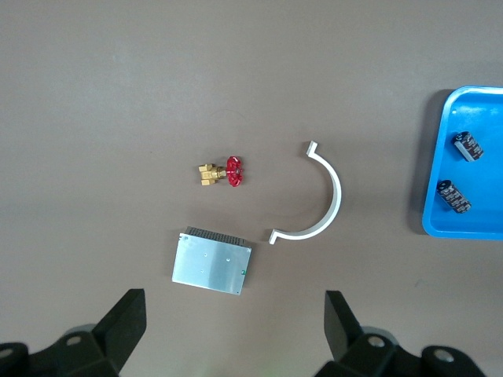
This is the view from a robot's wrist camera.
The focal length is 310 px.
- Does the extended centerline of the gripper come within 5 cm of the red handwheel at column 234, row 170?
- Nope
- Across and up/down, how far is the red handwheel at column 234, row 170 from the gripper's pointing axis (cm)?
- 2.3 cm left / 6.7 cm up
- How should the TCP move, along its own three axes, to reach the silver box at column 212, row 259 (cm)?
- 6.5 cm left / 9.3 cm down / 37.7 cm forward
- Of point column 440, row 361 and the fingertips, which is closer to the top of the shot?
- The fingertips
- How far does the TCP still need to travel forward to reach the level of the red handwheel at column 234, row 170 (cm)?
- Approximately 35.1 cm
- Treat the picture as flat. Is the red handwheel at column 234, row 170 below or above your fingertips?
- Above
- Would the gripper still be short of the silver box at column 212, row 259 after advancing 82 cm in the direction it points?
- Nope
